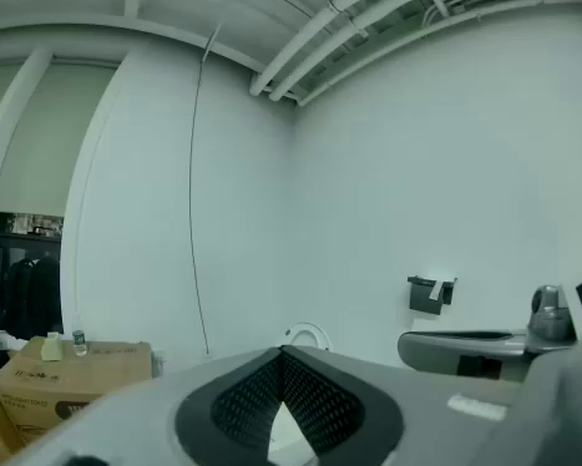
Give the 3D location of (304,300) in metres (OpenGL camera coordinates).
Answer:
(0.107, -0.500, -1.331)

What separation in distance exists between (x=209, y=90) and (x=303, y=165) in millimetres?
985

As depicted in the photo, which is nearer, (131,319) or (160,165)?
(131,319)

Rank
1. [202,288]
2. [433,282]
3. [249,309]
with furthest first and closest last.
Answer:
[249,309]
[202,288]
[433,282]

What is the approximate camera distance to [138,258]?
934mm

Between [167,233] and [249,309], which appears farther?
[249,309]

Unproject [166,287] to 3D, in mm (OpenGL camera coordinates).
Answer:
(-794, -331, -1018)

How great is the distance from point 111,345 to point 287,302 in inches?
50.18

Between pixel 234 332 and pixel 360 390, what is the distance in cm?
146.0

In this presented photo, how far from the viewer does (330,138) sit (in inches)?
53.41

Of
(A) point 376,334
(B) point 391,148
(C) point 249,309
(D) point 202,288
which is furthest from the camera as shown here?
(C) point 249,309

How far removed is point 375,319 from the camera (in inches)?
35.26

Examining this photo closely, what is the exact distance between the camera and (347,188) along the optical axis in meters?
1.195

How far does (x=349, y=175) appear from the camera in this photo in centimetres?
119.3

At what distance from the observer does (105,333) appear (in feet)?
2.404

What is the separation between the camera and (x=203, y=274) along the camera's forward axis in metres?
1.175

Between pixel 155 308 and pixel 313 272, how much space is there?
1.097 meters

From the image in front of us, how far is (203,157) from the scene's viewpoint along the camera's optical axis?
4.047ft

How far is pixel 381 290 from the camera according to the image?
0.907m

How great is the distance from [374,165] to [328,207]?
0.402m

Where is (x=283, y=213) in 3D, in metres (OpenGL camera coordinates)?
(-0.063, 0.167, -1.622)

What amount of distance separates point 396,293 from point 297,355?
3.091ft

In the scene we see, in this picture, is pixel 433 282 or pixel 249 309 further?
pixel 249 309
